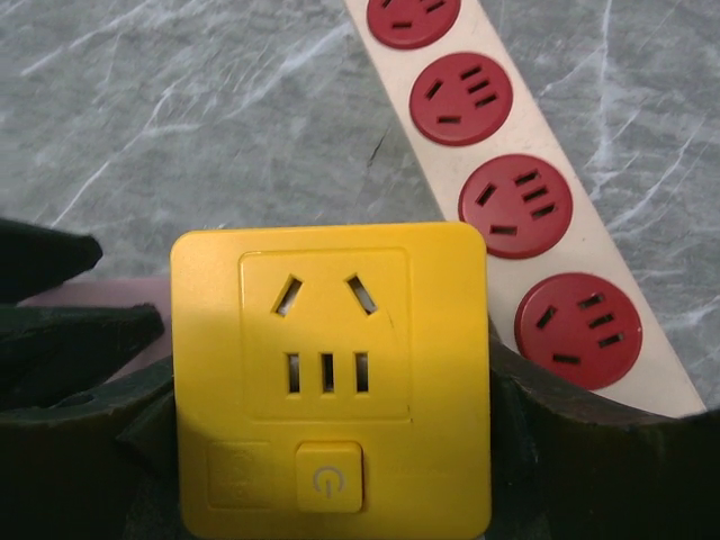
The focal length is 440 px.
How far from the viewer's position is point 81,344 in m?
0.129

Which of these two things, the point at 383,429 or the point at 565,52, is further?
the point at 565,52

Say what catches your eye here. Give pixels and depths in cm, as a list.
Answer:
- yellow cube plug (330, 381): 8.2 cm

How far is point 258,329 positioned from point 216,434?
0.022m

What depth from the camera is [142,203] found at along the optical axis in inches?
8.04

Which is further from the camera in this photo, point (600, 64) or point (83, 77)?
point (83, 77)

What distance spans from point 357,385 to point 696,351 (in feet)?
0.484

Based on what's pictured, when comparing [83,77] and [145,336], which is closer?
[145,336]

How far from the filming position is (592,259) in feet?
0.464

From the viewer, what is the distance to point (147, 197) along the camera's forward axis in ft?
0.671

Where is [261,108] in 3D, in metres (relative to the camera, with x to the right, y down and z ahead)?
(-0.050, -0.075, 0.207)

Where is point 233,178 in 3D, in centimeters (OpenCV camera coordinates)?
(-6.1, -4.1, 20.1)

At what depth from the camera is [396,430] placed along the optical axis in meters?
0.079

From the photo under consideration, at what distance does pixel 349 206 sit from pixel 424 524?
0.443ft

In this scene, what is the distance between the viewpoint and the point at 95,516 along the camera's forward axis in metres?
0.042

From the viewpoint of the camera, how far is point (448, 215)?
0.155 meters

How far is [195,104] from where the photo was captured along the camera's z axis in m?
0.212

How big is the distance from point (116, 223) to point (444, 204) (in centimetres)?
15.2
